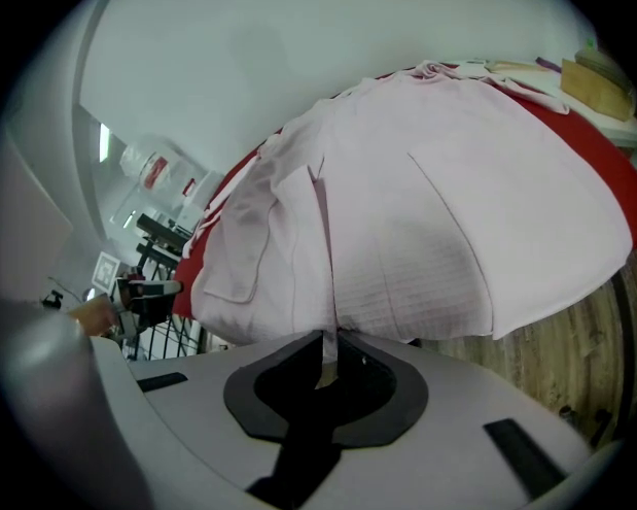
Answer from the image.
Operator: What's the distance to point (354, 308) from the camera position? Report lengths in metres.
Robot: About 0.104 metres.
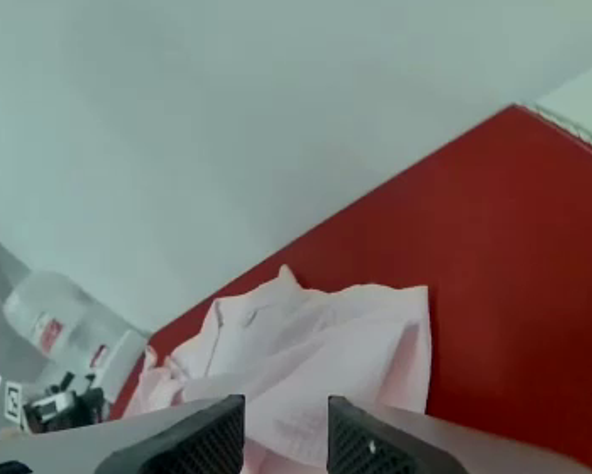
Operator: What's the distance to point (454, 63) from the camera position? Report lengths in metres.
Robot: About 0.233 metres.
